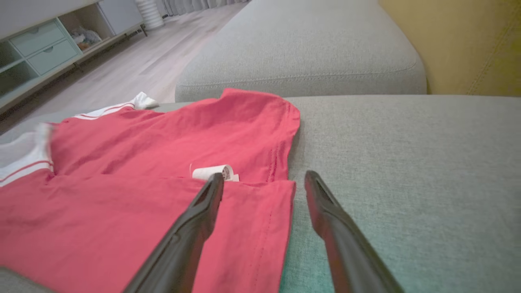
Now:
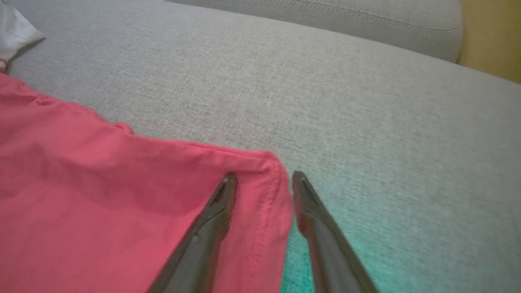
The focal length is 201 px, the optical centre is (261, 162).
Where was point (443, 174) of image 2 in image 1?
[423, 188]
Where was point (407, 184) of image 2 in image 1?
[393, 202]
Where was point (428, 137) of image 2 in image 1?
[403, 160]
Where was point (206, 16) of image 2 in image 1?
hidden
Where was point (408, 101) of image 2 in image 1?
[379, 136]
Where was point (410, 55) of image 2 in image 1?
[375, 99]
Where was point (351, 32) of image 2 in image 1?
[327, 91]
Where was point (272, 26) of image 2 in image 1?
hidden
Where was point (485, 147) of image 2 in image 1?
[457, 157]
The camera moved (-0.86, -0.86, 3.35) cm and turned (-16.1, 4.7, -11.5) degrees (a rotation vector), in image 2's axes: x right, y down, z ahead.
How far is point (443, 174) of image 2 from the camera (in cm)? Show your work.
Match in image 1: (423, 188)
Lens distortion: small
With the camera's turn undone = (423, 188) rotated by (16.1, -4.7, 11.5) degrees = (393, 160)
Shift in x = 393 - 443 = -50 px
Pixels from centre = 393 - 261 = 132 px
Depth = (focal length * move right - pixels from centre * move ahead) / shift = (201 * (-0.86) - 132 * 3.35) / (-50) = (-172.86 - 442.2) / (-50) = -615.06 / (-50) = 12.3 cm
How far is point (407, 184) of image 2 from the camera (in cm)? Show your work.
Match in image 1: (393, 202)
Lens distortion: small
With the camera's turn undone = (393, 202) rotated by (16.1, -4.7, 11.5) degrees = (363, 167)
Shift in x = 363 - 407 = -44 px
Pixels from centre = 363 - 261 = 102 px
Depth = (focal length * move right - pixels from centre * move ahead) / shift = (201 * (-0.86) - 102 * 3.35) / (-44) = (-172.86 - 341.7) / (-44) = -514.56 / (-44) = 11.7 cm
